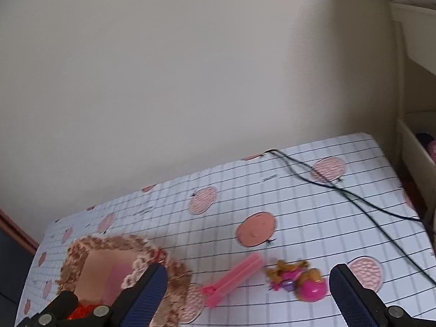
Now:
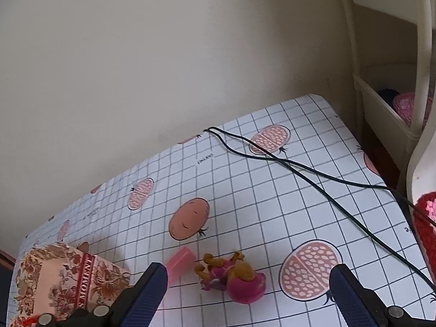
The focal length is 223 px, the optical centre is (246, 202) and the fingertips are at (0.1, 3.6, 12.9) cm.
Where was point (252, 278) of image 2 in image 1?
[321, 281]
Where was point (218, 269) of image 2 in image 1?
[290, 273]
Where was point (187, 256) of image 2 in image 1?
[258, 261]
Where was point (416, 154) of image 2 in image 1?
out of view
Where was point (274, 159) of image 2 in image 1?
[332, 187]
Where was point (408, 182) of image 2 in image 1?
out of view
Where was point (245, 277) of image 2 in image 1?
[316, 280]
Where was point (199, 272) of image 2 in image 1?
[271, 274]
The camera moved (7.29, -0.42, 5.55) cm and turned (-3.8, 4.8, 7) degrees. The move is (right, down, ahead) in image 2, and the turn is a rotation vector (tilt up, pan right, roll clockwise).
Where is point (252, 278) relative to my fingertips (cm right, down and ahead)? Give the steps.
Same point in image 1: (321, 281)
Lens distortion: too large to triangulate
Depth by eye ≈ 20.2 cm
Right of the camera ≈ 0.5 cm
Down from the camera ≈ 7.1 cm
From the fingertips = (right, down, depth) - fingertips = (0.5, 7.1, 20.2) - (0.1, 3.6, 12.9) = (0.4, 3.5, 7.3) cm
Between the fingers? no
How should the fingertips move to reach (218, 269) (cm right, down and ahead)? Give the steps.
Same point in image 1: (290, 273)
Lens distortion: too large to triangulate
Depth by eye ≈ 22.7 cm
Right of the camera ≈ -3.0 cm
Down from the camera ≈ 7.1 cm
From the fingertips = (right, down, depth) - fingertips = (-3.0, 7.1, 22.7) - (0.1, 3.6, 12.9) = (-3.1, 3.5, 9.8) cm
Between the fingers? no
